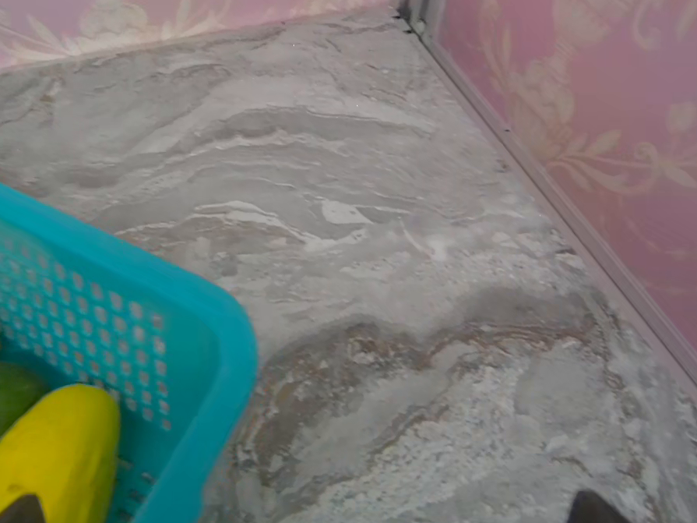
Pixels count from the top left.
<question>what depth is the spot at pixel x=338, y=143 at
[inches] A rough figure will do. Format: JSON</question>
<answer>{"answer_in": 17}</answer>
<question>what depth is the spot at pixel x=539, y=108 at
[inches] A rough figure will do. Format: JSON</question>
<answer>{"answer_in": 19}</answer>
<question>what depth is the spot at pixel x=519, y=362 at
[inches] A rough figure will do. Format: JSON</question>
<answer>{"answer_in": 13}</answer>
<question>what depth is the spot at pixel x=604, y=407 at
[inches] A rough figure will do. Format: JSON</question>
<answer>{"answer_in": 12}</answer>
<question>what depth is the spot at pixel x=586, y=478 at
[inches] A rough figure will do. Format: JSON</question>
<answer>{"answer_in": 11}</answer>
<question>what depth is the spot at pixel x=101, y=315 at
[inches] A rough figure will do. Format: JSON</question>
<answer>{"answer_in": 9}</answer>
